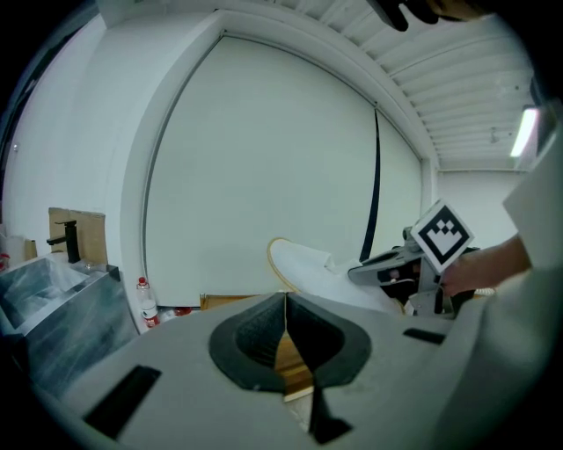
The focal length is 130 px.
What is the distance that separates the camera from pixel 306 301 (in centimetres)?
8.7

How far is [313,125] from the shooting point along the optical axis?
0.823 m

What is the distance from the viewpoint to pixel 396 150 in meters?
1.325

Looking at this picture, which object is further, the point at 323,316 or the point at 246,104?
the point at 246,104

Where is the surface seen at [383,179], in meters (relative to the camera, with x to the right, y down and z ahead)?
(1.121, -0.497, 1.205)

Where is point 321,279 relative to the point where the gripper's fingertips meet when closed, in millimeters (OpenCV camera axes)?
(69, 54, 130)

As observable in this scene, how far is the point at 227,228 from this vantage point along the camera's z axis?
670 mm

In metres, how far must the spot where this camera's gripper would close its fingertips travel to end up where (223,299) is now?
0.577

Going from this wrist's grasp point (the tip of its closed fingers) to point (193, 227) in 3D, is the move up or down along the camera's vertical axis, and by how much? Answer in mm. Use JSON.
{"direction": "up", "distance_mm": 41}

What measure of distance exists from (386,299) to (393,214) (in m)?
1.714

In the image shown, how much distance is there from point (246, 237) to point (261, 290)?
36.0 cm

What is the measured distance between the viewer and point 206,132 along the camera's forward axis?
0.566 metres

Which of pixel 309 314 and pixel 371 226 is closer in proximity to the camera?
pixel 309 314

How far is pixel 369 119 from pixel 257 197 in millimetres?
1569

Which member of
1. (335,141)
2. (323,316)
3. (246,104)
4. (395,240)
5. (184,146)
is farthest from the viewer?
(395,240)

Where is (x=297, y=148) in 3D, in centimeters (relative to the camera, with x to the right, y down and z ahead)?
(10.3, -49.6, 79.2)

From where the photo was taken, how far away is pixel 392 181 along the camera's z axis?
129.6cm

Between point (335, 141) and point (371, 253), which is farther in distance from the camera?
point (371, 253)

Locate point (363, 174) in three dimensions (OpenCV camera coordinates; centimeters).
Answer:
(76.9, -47.5, 108.8)

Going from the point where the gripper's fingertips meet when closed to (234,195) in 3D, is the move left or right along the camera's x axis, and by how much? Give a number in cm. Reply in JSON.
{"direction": "left", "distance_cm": 25.9}

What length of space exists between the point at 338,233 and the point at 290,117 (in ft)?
3.041

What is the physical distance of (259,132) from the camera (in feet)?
2.242

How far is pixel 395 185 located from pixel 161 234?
7.392 ft

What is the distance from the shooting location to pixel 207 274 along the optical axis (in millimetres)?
641

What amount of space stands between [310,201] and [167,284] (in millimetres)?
995

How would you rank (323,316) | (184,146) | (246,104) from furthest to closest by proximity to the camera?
(246,104), (184,146), (323,316)

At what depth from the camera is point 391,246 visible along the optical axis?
142.5 cm
